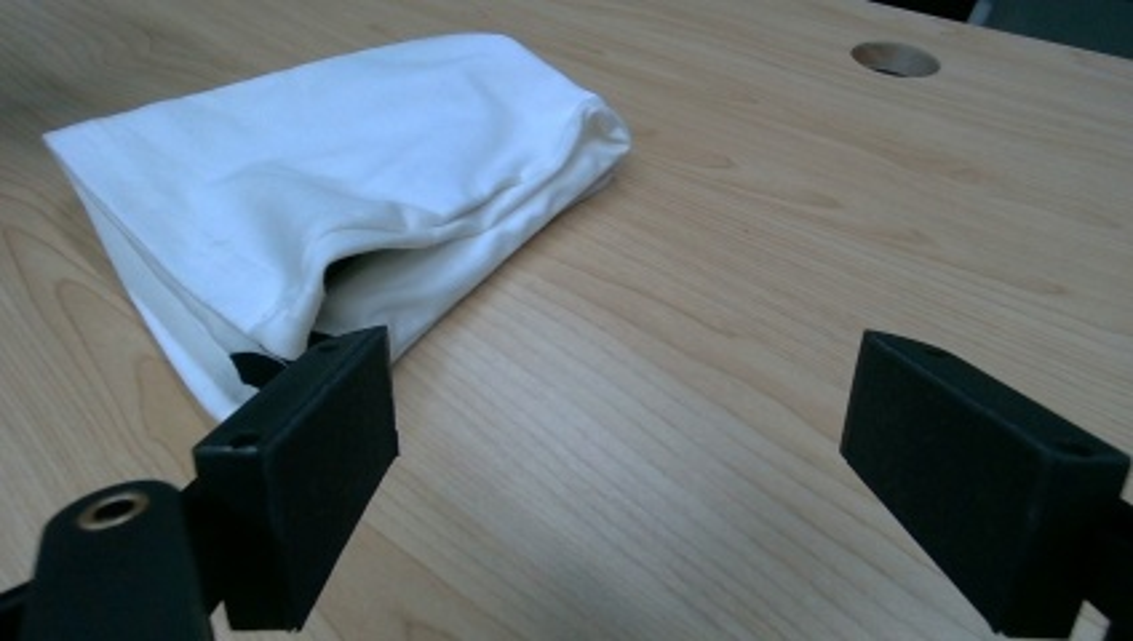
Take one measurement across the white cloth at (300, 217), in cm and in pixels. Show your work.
True span ≈ 19.0 cm
Edges: (124, 280), (608, 109)
Apparent span = √((608 − 124)² + (280 − 109)²) = 513 px
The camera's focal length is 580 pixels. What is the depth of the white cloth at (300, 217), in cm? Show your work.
Distance = focal length × true span ÷ apparent span = 580 × 19.0 ÷ 513 = 21.5 cm
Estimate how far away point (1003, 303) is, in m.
0.207
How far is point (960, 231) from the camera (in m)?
0.235
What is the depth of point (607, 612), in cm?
13.8
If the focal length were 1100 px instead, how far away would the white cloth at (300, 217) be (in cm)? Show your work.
Distance = focal length × true span ÷ apparent span = 1100 × 19.0 ÷ 513 = 40.7 cm
